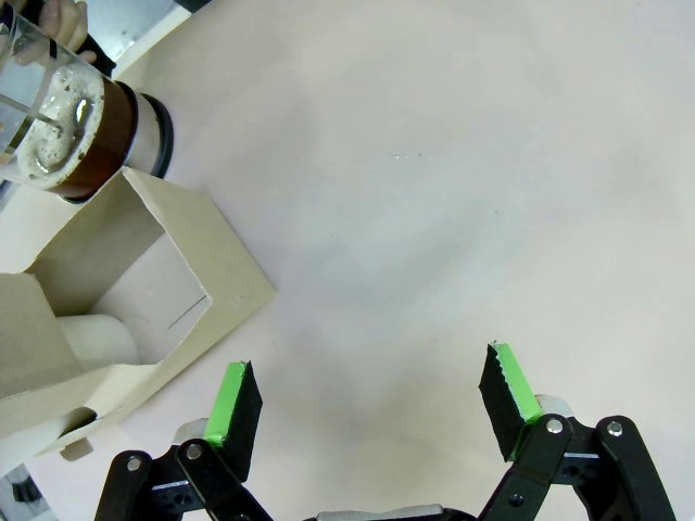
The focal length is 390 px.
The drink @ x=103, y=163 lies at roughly 8.5 inches from the camera.
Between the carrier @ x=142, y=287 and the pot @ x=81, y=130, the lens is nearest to the pot.
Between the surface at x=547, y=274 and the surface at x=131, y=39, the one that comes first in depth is the surface at x=547, y=274.
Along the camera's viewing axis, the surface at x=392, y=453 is 9.2 inches out.
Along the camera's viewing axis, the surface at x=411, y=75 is 9.6 inches out.
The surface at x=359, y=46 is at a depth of 9.9 inches.
